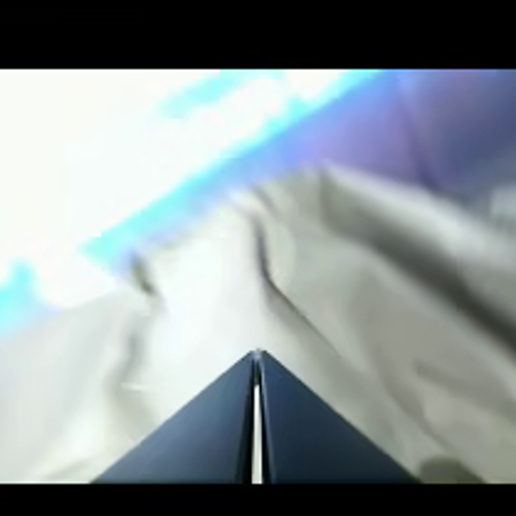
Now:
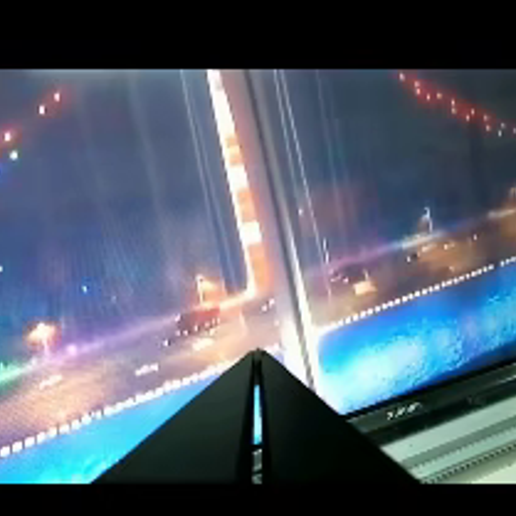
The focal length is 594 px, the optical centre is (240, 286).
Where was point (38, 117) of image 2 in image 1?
out of view
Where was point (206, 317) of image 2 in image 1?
out of view
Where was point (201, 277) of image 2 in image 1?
out of view
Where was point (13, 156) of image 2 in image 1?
out of view
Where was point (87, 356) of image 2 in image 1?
out of view
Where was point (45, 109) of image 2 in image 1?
out of view
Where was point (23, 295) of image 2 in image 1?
out of view
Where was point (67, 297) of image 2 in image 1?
out of view
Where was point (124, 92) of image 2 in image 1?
out of view
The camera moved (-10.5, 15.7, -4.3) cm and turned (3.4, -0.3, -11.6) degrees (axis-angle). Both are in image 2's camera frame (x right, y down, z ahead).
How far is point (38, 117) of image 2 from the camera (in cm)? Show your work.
Match in image 1: out of view, so can't triangulate
Estimated depth ~ 31.0 cm
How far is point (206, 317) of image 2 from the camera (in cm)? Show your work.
Match in image 1: out of view, so can't triangulate
Estimated depth ~ 35.1 cm
